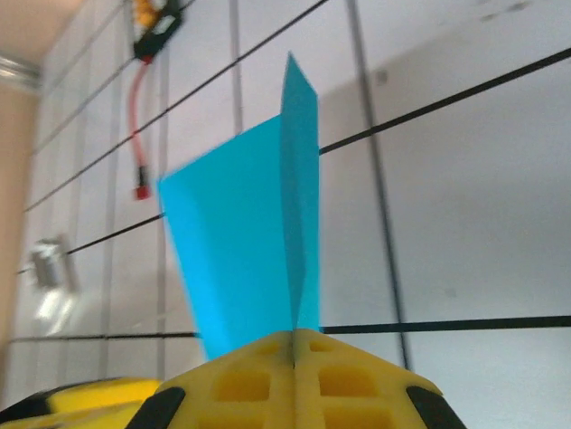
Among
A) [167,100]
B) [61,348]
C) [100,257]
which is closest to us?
[167,100]

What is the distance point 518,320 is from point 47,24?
30.04 inches

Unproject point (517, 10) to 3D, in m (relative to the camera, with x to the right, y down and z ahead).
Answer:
(0.100, -0.088, 0.153)

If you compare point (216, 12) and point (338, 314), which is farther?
point (216, 12)

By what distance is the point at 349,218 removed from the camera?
191 millimetres

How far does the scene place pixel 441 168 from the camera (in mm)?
164

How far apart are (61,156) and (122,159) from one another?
0.20 meters

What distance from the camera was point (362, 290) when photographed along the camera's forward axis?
0.587 feet

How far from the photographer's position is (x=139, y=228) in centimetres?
33.3

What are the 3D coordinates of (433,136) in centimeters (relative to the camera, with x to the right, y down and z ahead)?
(7.0, -3.7, 16.8)

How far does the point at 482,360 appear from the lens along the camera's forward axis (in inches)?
5.55

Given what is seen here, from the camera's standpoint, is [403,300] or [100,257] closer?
[403,300]

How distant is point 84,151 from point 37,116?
271mm

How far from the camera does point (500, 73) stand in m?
0.15

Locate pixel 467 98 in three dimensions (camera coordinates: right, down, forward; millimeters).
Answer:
(82, -53, 161)

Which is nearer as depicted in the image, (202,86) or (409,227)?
(409,227)

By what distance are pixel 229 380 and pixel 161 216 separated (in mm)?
262

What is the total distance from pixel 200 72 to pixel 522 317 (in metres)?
0.29

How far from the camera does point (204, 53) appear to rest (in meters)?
0.31

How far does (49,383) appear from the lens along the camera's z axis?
415mm

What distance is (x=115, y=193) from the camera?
37.9 cm

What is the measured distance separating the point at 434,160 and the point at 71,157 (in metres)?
0.48

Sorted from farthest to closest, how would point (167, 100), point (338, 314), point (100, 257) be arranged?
point (100, 257)
point (167, 100)
point (338, 314)
